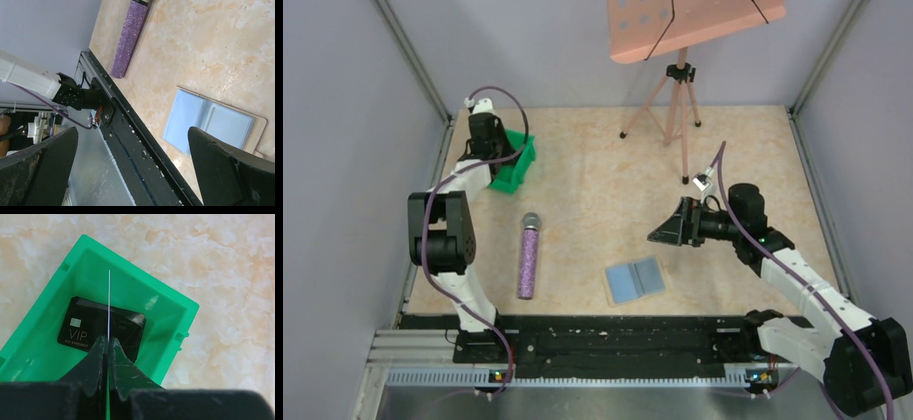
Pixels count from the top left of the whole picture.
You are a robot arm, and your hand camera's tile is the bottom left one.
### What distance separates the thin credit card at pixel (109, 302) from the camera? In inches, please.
10.1

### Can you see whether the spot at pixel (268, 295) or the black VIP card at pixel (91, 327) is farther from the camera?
spot at pixel (268, 295)

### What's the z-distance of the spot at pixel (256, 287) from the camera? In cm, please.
32.0

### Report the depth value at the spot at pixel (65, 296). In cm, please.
22.6

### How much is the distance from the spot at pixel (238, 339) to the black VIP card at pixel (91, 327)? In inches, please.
7.2

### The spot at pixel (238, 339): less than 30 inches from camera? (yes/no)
yes

